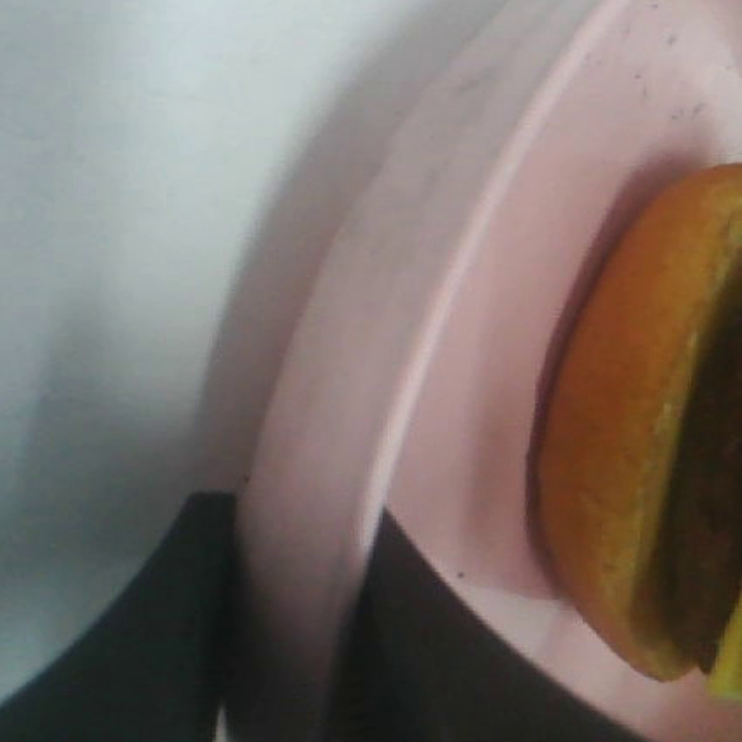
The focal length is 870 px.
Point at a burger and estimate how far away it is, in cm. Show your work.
Location: (690, 449)
Edges: (687, 178), (687, 670)
Span in pixels = 670 - 178 = 492 px
Physical span ≈ 8.6 cm
Depth = focal length · physical span / span in pixels = 870 · 8.6 / 492 = 15.2 cm
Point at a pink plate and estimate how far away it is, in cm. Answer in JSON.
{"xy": [642, 67], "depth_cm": 15.3}
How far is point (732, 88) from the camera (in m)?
0.165
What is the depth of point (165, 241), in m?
0.117
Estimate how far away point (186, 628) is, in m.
0.082
